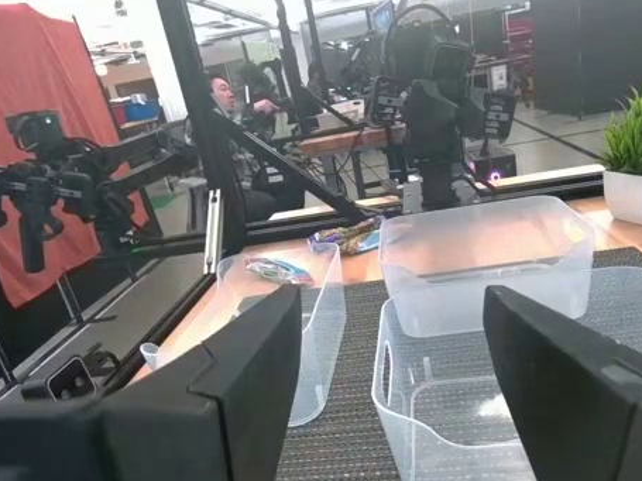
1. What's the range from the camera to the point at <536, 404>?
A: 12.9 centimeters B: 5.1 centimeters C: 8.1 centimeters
C
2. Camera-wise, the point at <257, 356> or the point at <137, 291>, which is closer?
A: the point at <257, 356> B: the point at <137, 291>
A
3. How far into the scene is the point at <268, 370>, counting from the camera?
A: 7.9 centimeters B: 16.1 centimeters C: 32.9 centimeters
A
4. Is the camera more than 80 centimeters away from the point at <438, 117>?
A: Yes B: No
B
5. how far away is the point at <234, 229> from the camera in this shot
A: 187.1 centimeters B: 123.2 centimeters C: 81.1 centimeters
C
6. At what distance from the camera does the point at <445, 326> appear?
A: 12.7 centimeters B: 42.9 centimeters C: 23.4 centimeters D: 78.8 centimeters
B
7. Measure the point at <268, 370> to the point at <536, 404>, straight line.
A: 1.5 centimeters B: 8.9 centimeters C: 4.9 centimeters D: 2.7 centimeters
C
